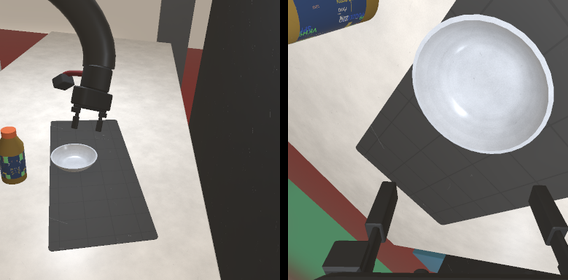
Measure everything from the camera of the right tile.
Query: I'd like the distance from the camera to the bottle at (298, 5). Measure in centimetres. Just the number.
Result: 13.6
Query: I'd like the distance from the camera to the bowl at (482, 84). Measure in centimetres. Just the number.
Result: 17.4
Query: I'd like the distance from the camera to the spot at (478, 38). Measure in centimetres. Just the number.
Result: 15.0
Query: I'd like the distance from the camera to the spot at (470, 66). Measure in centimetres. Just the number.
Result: 17.1
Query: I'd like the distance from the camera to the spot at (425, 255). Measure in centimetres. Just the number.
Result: 223.4
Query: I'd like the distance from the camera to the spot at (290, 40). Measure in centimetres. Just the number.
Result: 14.9
